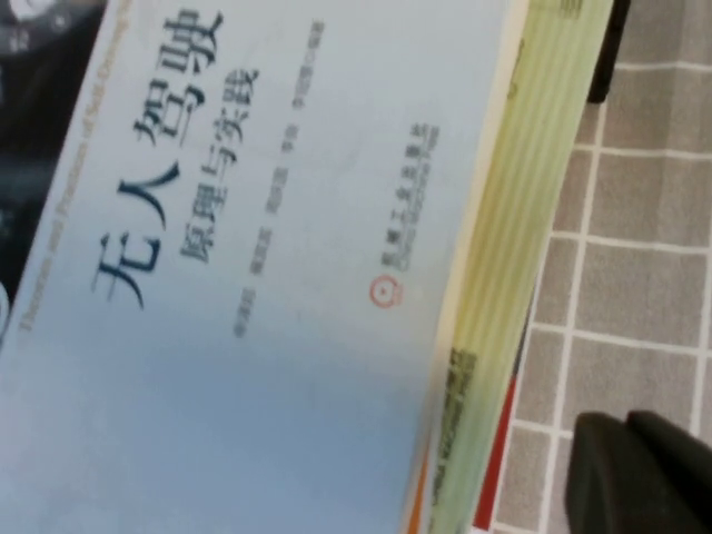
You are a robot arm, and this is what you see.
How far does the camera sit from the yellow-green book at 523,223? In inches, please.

Approximately 7 inches.

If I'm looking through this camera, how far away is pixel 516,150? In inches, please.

Approximately 7 inches.

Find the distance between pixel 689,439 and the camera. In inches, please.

Approximately 4 inches.

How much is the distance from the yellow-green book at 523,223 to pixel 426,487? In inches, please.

Approximately 3 inches.

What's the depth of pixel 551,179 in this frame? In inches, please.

Approximately 7 inches.

